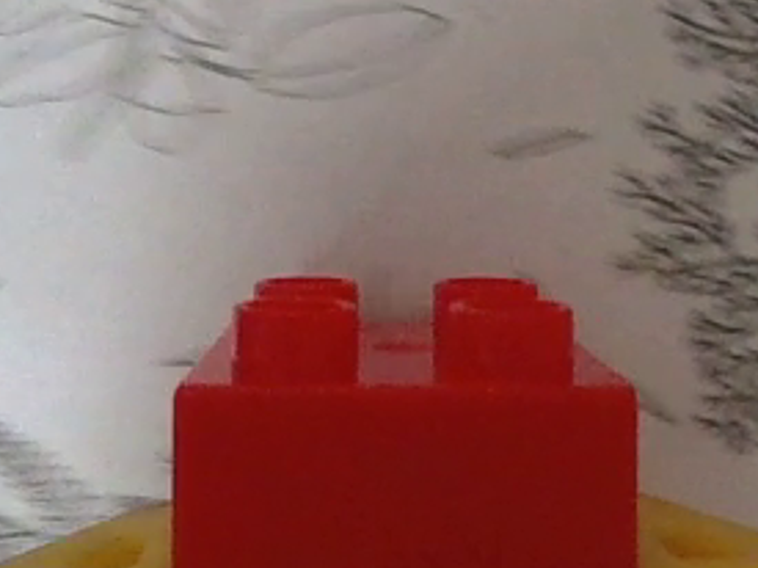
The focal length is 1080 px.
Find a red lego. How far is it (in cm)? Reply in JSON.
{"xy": [409, 497], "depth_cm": 7.2}
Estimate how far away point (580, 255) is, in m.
0.109
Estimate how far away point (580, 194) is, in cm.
11.0
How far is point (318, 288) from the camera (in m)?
0.096
